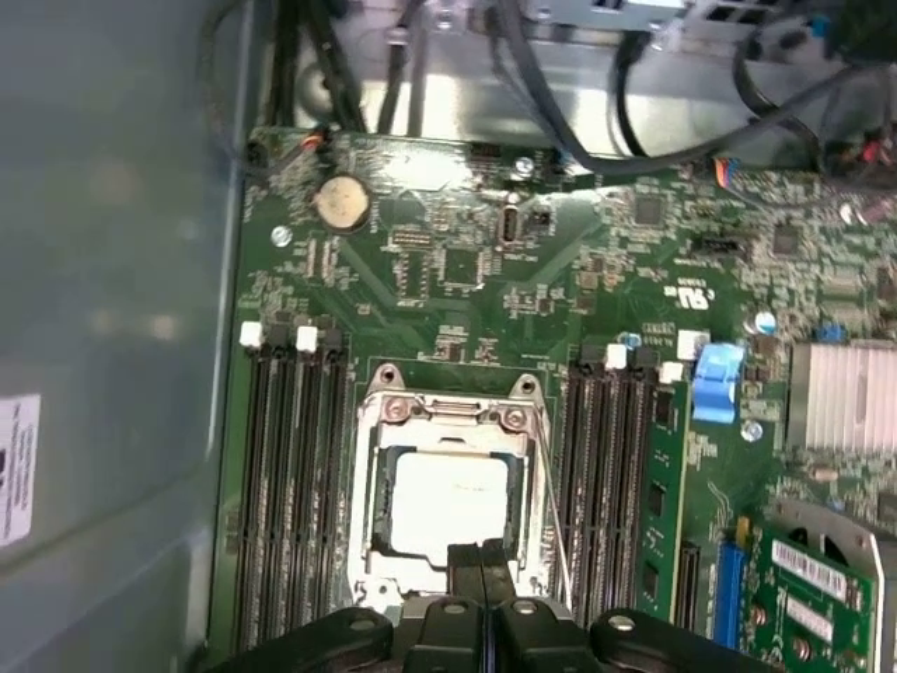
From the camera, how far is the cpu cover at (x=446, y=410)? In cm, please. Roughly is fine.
It's 22 cm away.

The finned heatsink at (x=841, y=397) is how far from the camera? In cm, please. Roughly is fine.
21 cm from the camera.

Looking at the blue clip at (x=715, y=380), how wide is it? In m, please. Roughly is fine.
Something like 0.02 m.

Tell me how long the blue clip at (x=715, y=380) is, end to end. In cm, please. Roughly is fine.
3 cm end to end.

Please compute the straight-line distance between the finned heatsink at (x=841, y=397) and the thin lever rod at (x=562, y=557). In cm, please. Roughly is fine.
It comes to 13 cm.

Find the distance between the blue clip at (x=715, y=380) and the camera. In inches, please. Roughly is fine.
It's roughly 9 in from the lens.

